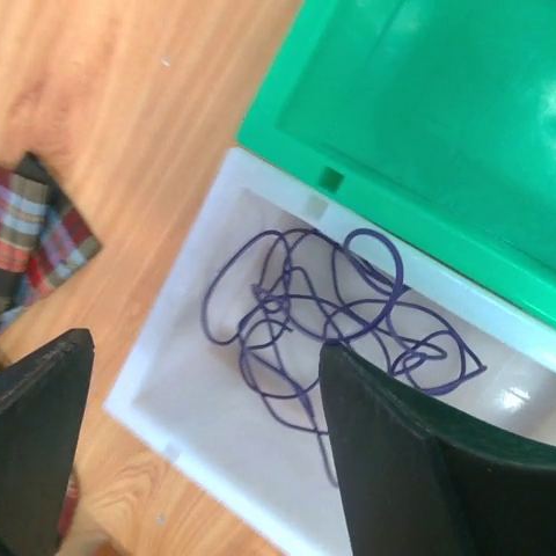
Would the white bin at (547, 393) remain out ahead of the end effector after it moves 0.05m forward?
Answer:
No.
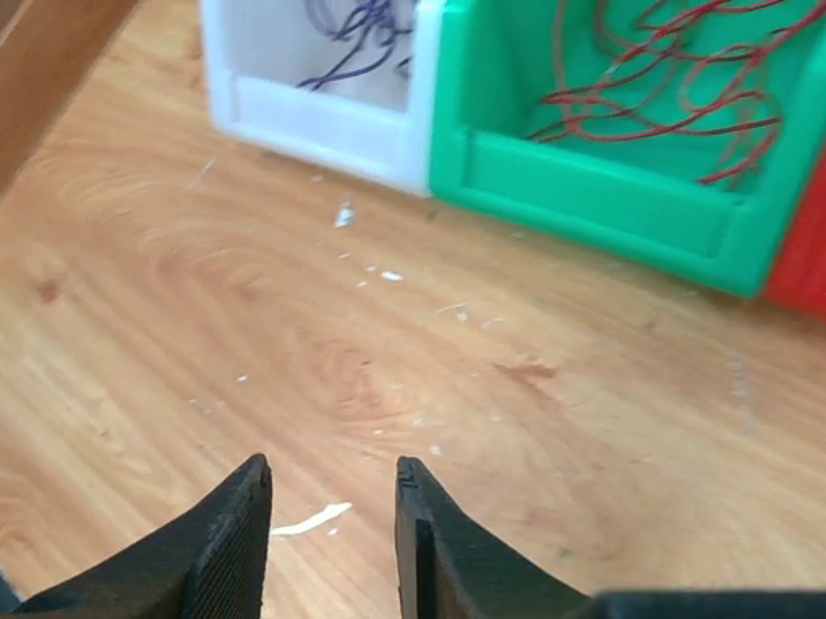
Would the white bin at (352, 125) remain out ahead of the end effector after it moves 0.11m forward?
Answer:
Yes.
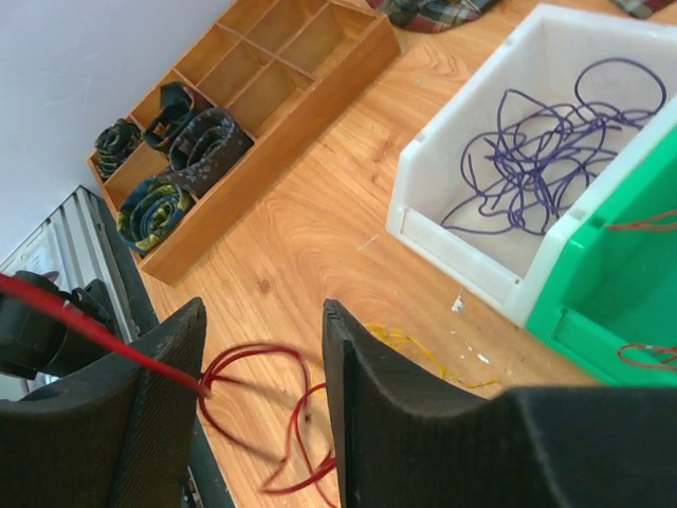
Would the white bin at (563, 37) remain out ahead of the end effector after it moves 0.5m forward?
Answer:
No.
